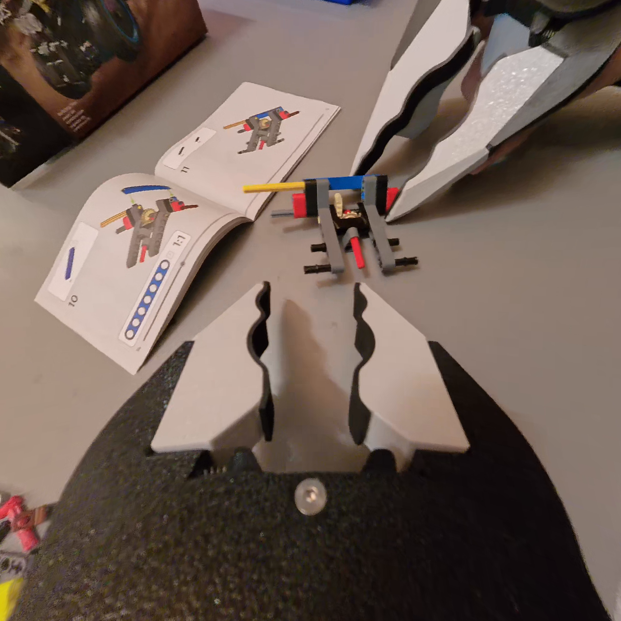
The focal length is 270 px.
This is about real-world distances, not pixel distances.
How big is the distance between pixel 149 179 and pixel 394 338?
22.1 centimetres

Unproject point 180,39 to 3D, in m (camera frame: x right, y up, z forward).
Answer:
(-0.132, 0.275, 0.275)

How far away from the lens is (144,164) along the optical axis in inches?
9.24

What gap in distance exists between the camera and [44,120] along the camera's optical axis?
0.738ft

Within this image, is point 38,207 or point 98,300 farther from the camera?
point 38,207

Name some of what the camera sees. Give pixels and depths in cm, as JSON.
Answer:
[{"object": "lego assembly", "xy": [342, 219], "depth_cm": 17.7}, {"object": "grey table", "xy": [511, 305], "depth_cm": 15.9}]

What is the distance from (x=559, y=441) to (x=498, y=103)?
17.3cm

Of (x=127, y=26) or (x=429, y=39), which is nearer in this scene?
(x=429, y=39)

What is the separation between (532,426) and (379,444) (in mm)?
118

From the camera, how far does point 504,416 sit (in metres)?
0.068

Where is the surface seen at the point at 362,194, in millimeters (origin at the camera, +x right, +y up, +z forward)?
(35, 77, 179)

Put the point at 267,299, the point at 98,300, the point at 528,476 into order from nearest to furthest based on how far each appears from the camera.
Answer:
the point at 528,476 → the point at 267,299 → the point at 98,300

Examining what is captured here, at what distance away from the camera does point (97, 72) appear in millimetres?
236

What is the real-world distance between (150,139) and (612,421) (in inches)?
15.03

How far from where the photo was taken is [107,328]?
0.578 feet

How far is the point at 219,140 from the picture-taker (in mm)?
233

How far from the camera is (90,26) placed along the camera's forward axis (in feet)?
0.719

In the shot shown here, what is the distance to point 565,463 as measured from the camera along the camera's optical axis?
12.7 centimetres
